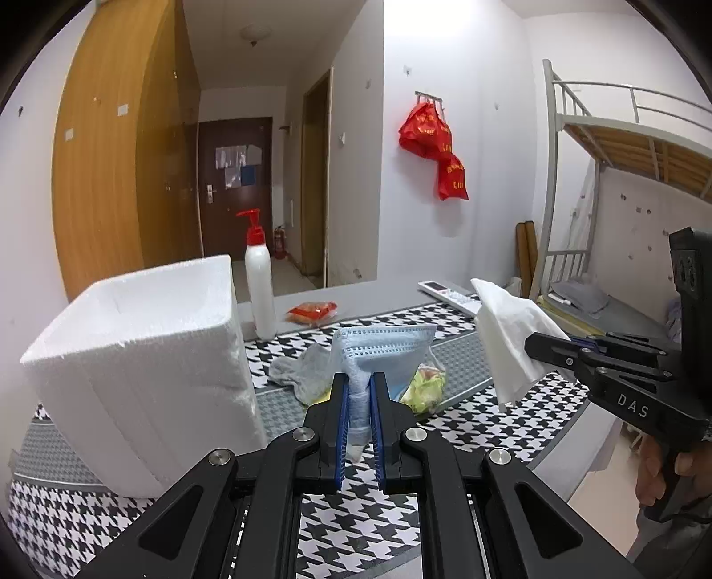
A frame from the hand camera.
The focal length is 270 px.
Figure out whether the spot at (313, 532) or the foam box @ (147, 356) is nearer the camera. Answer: The foam box @ (147, 356), it seems.
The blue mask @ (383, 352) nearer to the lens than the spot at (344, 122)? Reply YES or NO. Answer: YES
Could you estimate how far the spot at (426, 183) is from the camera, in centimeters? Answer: Maybe 144.6cm.
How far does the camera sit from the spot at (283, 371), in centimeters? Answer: I'd say 33.0cm.
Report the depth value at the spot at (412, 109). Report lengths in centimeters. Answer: About 121.5cm.
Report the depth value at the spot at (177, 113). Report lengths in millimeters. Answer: 1447mm or so.
